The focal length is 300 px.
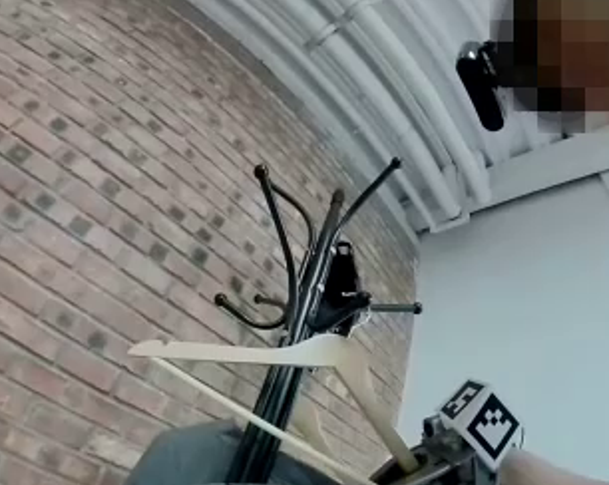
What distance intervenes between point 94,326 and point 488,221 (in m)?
1.881

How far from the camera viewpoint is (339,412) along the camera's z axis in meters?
0.868

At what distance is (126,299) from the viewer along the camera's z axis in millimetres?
522

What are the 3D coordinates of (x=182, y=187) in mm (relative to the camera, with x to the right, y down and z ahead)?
(-296, -149, 732)

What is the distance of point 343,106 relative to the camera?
1339 mm

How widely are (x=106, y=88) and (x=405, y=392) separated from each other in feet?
4.992

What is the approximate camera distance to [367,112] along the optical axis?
1421 millimetres

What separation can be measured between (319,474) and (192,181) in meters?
0.715

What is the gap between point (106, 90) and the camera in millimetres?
677

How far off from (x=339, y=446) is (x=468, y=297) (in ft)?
3.205

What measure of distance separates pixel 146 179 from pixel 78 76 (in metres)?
0.348

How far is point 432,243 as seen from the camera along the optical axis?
180.4 cm

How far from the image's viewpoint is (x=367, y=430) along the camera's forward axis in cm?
95.3

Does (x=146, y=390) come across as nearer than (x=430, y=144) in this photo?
Yes

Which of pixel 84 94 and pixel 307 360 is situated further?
pixel 84 94

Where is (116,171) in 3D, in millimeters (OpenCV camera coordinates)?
(-408, -184, 614)

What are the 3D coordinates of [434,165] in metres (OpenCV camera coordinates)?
(0.577, -0.352, 1.399)

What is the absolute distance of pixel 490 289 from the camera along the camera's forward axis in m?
1.387

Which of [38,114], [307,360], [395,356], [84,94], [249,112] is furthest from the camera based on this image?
[395,356]

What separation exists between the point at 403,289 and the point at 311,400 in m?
0.852

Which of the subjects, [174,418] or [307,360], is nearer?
[307,360]

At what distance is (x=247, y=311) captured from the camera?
74.2 cm

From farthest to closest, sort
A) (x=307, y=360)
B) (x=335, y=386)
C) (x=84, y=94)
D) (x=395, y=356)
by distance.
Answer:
(x=395, y=356)
(x=335, y=386)
(x=84, y=94)
(x=307, y=360)
